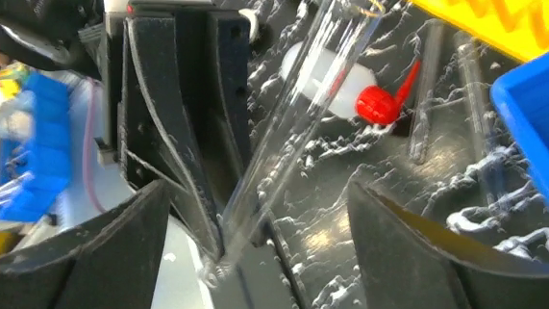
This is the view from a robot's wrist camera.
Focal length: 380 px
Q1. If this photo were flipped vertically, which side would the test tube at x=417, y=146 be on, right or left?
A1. Right.

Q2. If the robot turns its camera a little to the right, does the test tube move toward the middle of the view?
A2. Yes.

